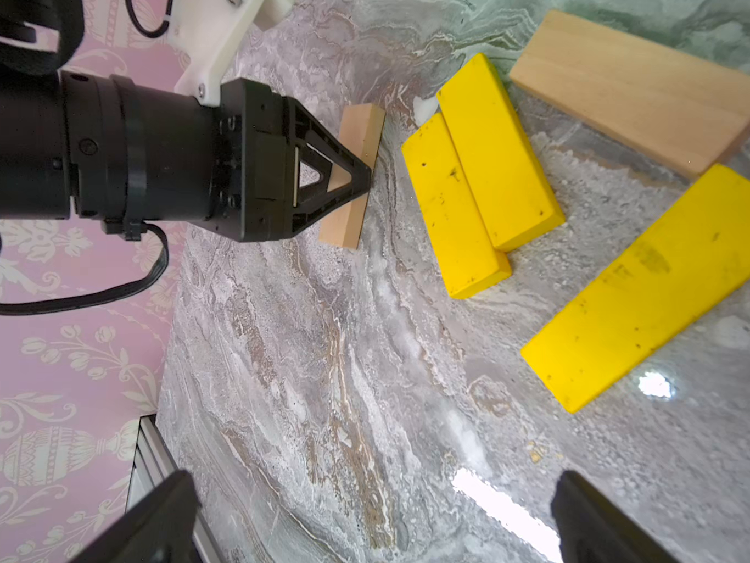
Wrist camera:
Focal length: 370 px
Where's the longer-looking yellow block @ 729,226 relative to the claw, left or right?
Easy: right.
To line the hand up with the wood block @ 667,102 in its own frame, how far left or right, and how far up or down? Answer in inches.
Shift 4.1 inches to the right and 3.3 inches up.
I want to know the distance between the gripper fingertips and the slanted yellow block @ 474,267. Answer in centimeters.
It's 11.3 centimeters.
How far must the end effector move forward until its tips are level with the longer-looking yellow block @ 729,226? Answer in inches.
Looks like 1.9 inches.
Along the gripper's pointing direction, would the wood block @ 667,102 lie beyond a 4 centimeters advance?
yes
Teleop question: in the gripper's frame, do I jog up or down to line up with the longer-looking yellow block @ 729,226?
You'd move up.
